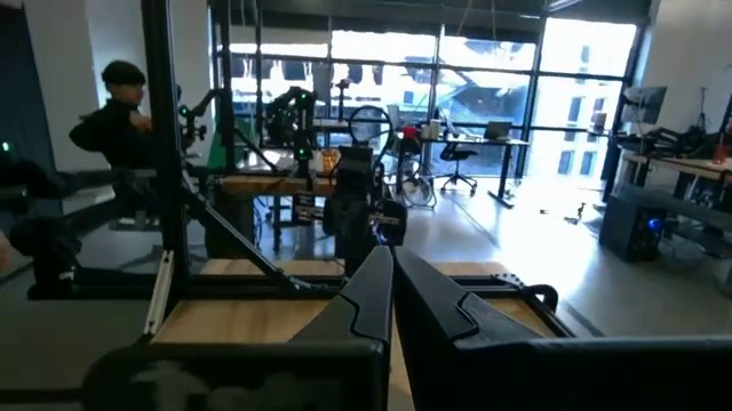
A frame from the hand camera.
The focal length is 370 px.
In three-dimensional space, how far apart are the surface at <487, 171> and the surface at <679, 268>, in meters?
2.294 meters.
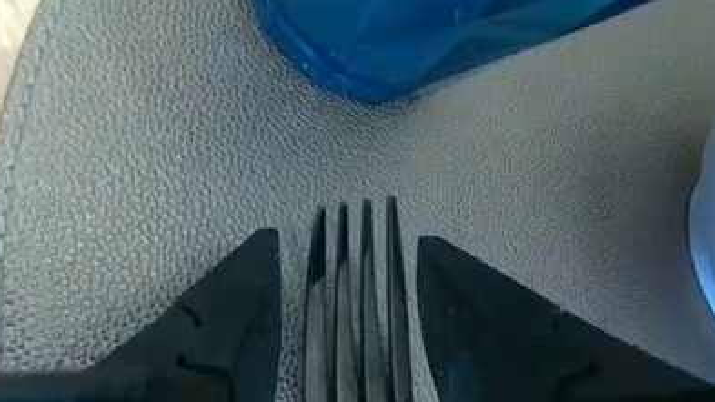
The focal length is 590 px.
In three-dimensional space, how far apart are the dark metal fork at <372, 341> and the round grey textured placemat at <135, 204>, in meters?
0.056 meters.
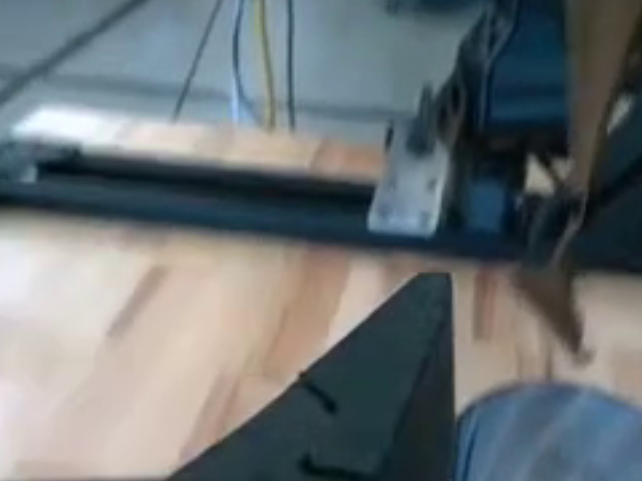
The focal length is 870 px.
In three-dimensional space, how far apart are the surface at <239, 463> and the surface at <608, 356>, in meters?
0.503 meters.
